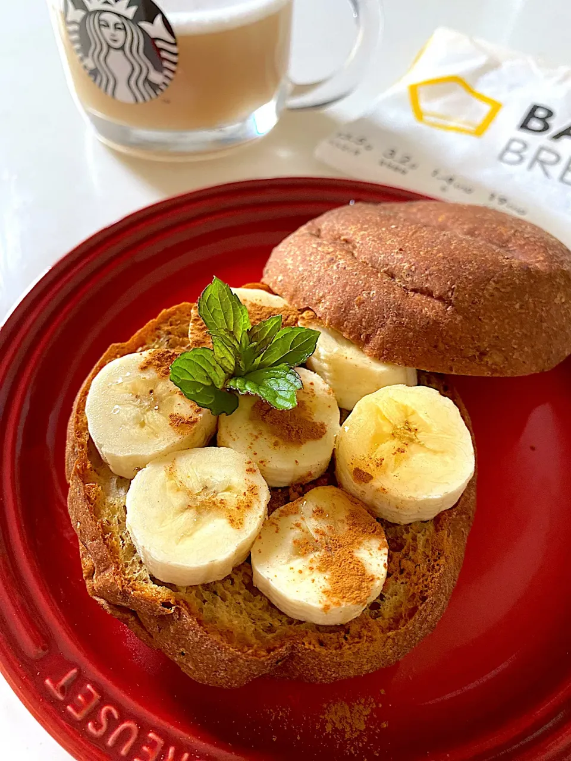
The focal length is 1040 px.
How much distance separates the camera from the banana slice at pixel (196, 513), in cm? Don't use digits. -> twenty-five centimetres
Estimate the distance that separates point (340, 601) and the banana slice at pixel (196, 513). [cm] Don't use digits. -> four centimetres
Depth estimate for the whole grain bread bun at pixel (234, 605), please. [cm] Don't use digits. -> twenty-five centimetres
